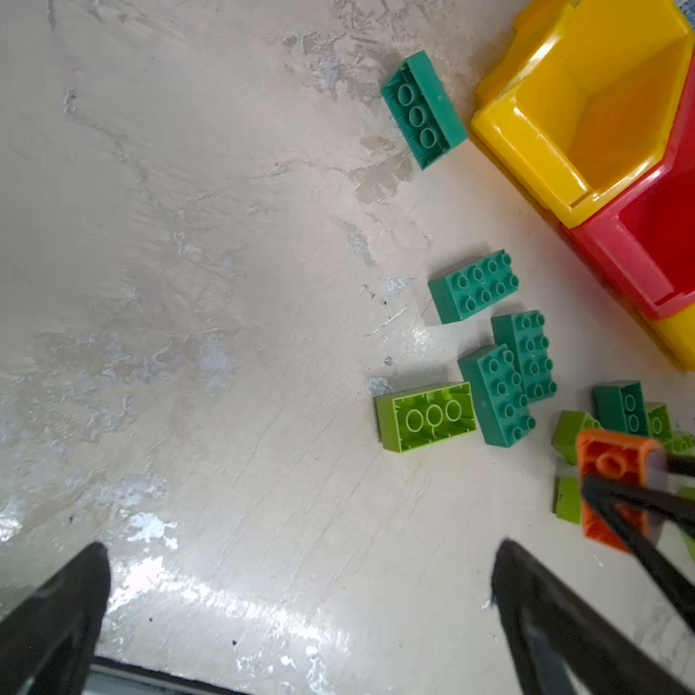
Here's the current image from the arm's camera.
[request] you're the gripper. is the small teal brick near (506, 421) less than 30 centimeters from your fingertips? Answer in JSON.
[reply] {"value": true}
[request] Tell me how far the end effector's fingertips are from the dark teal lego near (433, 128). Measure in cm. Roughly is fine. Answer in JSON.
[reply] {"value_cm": 28}
